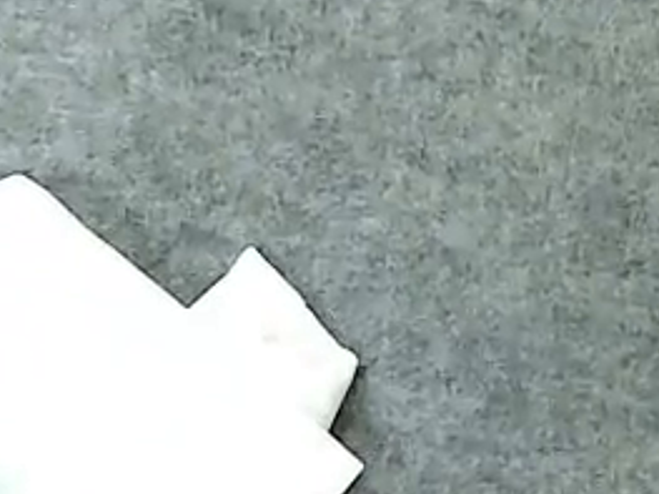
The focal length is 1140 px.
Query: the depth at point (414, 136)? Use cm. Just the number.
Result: 27.4
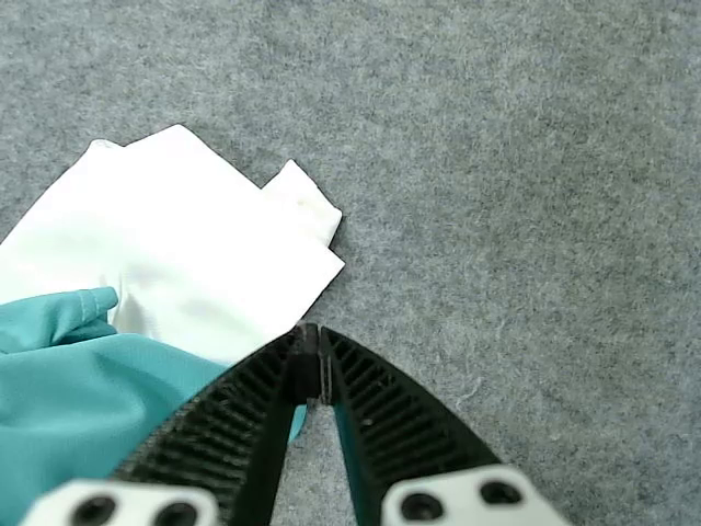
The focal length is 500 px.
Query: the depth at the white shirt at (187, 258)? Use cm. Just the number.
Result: 23.3
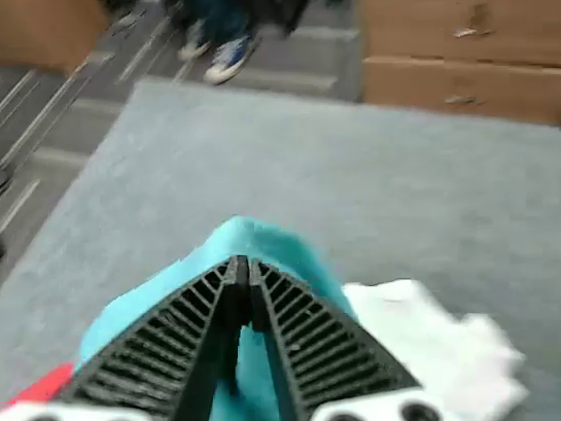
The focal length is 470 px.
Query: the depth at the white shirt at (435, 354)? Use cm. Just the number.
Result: 32.3
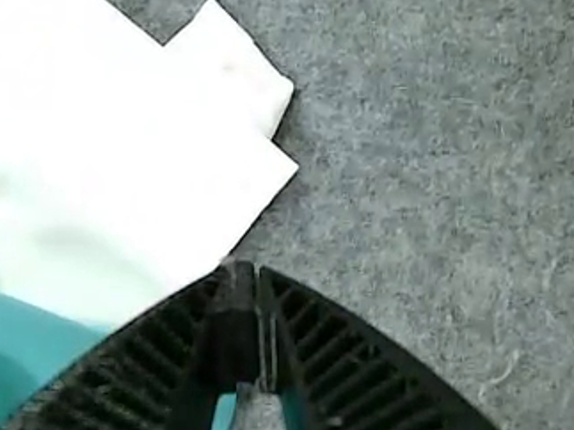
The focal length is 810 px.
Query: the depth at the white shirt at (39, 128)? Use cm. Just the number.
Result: 23.2
